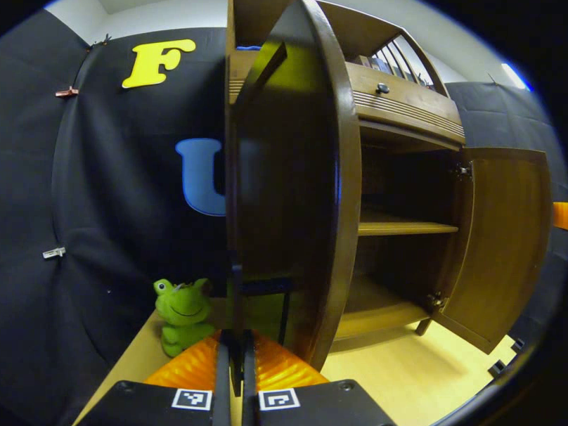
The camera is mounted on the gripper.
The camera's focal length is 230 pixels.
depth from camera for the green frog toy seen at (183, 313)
About 427 mm.
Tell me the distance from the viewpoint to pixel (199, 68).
Close to 641 mm.
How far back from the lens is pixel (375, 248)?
Roughly 808 mm from the viewpoint.
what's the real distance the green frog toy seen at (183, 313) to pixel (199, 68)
The distance is about 922 mm.
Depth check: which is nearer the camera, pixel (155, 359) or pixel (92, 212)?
I'd say pixel (155, 359).
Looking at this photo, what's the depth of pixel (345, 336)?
Pixel (345, 336) sits about 482 mm away.
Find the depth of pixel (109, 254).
That's 637 mm.
